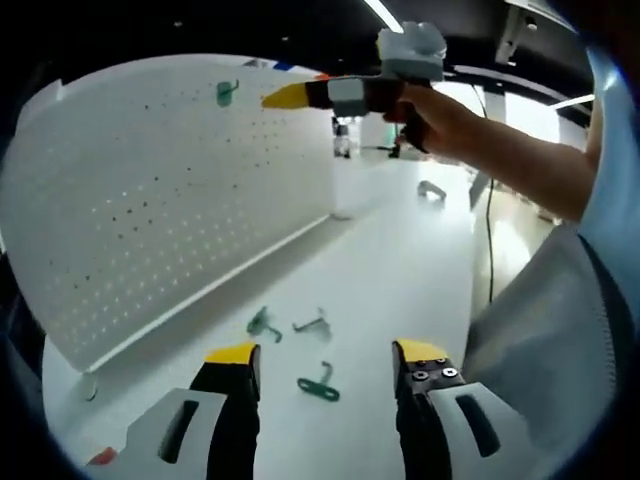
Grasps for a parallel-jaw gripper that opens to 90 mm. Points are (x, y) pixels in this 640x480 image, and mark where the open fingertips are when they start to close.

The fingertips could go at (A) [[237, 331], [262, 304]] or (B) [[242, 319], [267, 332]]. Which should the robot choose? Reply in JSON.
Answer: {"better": "B", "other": "misses"}

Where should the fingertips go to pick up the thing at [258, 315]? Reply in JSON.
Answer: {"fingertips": [[243, 316], [273, 327]]}

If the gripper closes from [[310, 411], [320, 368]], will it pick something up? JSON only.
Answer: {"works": true}

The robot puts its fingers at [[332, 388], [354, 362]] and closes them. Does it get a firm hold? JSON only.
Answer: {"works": false, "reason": "finger_hits_object"}

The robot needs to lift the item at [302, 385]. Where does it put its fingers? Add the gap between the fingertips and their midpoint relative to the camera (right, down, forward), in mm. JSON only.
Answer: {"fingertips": [[311, 403], [324, 378]], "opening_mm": 32, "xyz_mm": [-5, 145, 176]}

